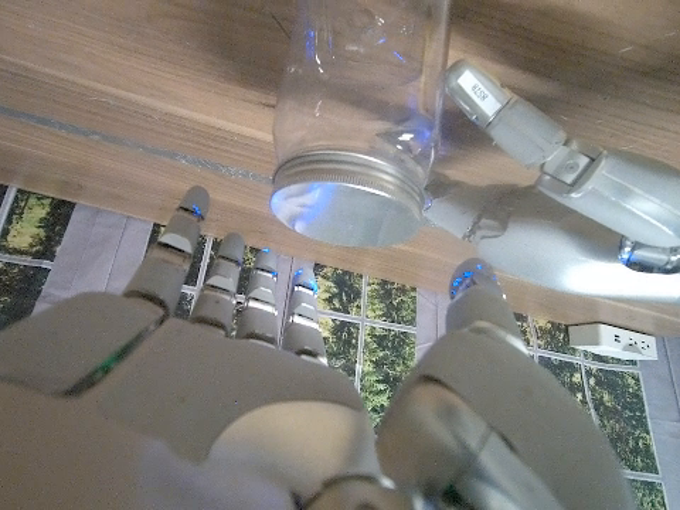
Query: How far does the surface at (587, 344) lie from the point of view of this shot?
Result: 695 mm
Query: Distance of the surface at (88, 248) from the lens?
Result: 561 mm
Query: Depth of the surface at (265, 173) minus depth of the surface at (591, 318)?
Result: -295 mm
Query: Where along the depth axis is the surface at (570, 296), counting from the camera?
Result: 597 mm
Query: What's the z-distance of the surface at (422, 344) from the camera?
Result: 654 mm
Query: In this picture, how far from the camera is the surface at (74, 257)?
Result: 551 mm
